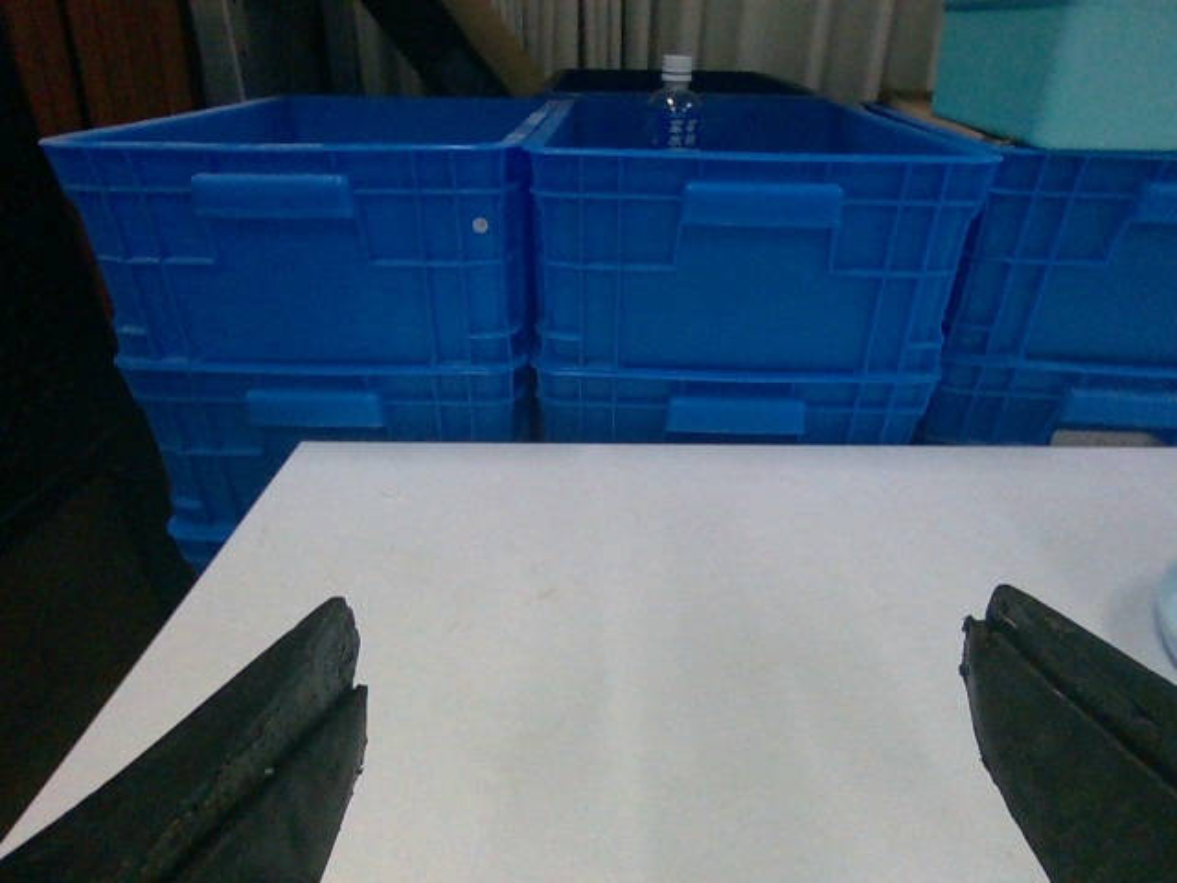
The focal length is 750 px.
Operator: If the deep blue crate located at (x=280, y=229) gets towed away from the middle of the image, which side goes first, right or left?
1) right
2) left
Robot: 2
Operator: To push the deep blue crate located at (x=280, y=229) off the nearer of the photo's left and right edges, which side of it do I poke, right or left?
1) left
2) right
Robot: 2
